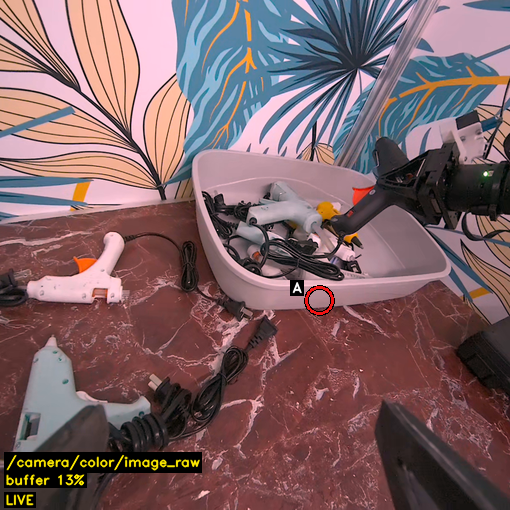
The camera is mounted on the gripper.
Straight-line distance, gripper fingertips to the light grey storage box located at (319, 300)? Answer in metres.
0.367 m
